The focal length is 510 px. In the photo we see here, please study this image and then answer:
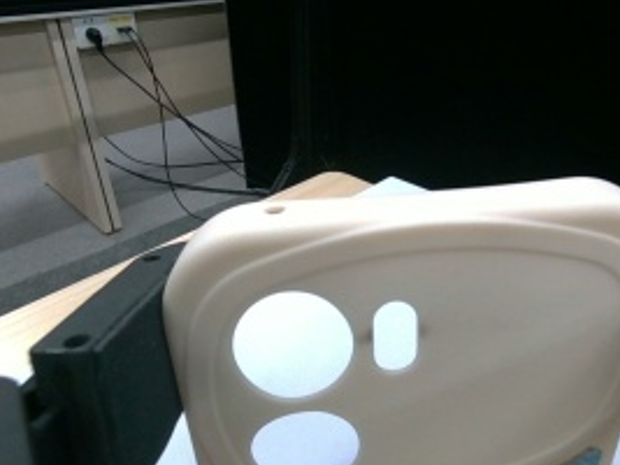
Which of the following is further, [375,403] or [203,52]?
[203,52]

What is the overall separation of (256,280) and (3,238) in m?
1.98

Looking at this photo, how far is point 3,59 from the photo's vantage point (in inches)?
55.17

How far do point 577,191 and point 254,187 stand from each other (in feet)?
5.22

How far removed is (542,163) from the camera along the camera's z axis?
39.13 inches

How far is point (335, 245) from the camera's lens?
7.6cm

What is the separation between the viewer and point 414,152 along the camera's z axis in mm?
1271

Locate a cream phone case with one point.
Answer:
(405, 347)

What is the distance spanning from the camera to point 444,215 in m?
0.07

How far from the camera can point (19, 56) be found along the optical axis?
4.662 feet

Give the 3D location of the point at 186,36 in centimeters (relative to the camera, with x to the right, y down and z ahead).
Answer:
(-38.6, -62.9, 166.7)

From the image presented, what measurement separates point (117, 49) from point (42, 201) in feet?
2.48

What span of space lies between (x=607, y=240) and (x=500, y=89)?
105.1 cm

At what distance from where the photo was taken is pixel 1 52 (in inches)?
54.81

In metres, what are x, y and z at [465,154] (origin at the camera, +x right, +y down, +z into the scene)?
(0.367, -0.183, 1.147)

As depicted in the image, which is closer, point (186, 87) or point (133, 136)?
point (186, 87)

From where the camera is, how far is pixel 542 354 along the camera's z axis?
0.08m
